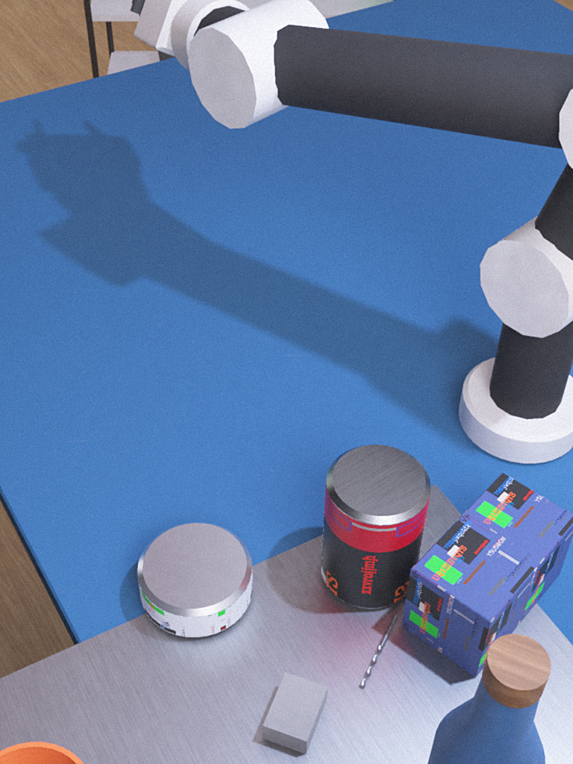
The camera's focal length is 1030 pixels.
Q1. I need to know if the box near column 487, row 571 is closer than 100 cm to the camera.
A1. Yes.

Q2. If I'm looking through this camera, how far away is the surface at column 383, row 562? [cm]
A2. 73.2

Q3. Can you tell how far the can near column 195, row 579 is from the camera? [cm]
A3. 75.2

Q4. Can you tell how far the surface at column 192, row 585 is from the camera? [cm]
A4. 74.9

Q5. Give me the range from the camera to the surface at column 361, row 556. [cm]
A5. 73.0

